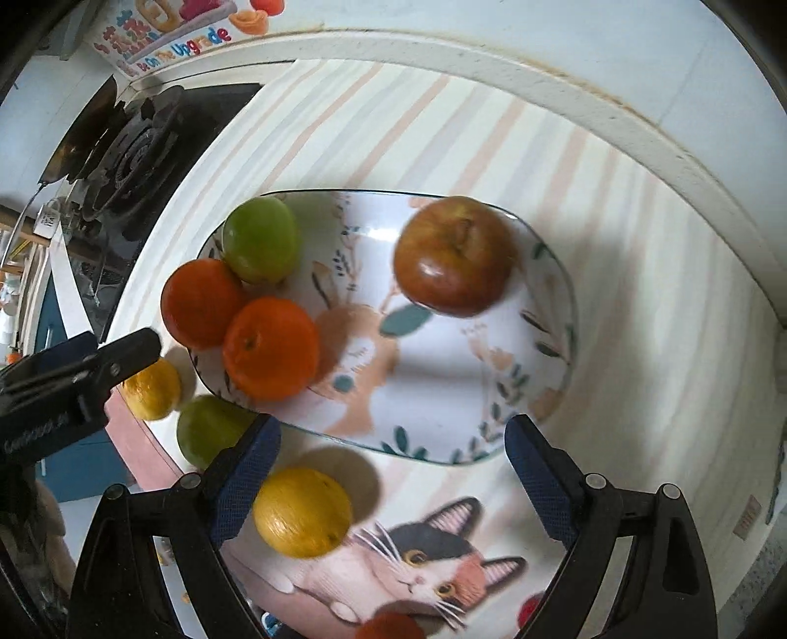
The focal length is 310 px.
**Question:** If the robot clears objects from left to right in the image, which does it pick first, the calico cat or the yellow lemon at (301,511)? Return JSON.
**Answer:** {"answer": "the yellow lemon"}

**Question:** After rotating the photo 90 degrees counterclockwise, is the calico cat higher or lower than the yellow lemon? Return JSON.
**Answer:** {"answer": "higher"}

